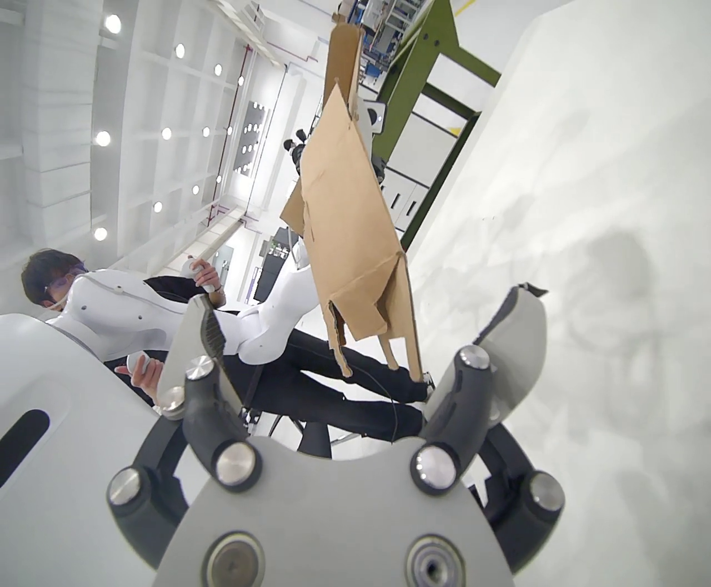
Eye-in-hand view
The distance from the camera to pixel (95, 217) is 4.74 meters.
Pixel (260, 237) is at a depth of 6.76 meters.
In the real scene, pixel (95, 217) and pixel (612, 150) are separated by 6.65 meters, point to point.
